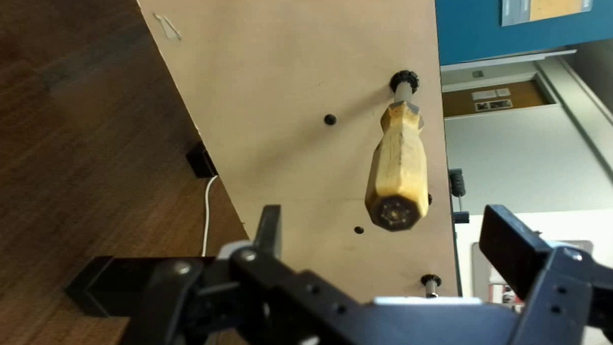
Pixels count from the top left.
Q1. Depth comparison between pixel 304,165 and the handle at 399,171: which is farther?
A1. Pixel 304,165 is farther.

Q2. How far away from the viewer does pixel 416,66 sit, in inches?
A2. It's roughly 13.8 in from the lens.

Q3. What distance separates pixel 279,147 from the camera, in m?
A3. It's roughly 0.438 m from the lens.

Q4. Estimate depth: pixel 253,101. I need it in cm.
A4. Depth: 41.0 cm.

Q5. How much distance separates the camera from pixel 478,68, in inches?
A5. It's about 179.4 in away.

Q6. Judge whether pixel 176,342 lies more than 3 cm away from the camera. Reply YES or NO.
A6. YES

